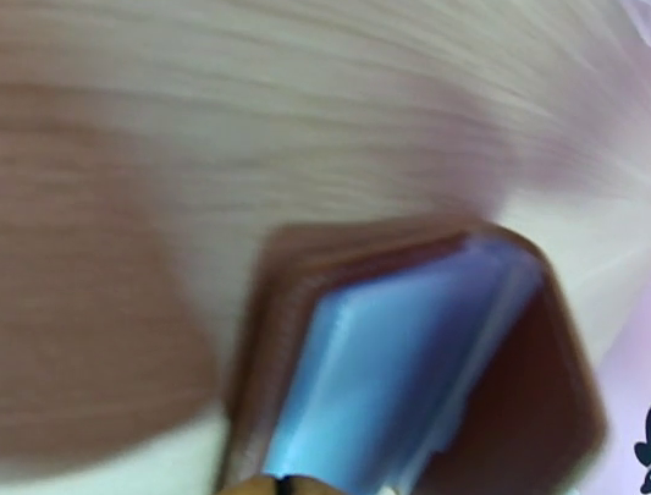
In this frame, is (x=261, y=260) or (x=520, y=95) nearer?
(x=261, y=260)

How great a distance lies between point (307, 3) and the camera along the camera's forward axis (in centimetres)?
6.5

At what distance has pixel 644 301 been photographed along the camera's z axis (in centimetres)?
57.9

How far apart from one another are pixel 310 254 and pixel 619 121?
0.511ft

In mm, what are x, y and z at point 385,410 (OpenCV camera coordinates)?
(15, 40, 121)

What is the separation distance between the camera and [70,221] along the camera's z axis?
0.193ft

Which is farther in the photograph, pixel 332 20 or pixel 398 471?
pixel 398 471

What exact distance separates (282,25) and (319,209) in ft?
0.108

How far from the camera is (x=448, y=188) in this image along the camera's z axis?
11.1 cm

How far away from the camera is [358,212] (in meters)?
0.094

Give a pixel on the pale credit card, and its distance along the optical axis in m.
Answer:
(392, 377), 0.116 m

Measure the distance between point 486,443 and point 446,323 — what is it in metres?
0.037

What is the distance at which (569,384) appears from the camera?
0.336 ft

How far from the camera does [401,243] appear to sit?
109mm

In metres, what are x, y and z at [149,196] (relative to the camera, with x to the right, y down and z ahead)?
(-0.023, -0.007, 0.065)

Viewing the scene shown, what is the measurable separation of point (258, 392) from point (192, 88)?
0.062 metres

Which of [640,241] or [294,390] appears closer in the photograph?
[294,390]

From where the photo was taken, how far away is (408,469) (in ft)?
0.483
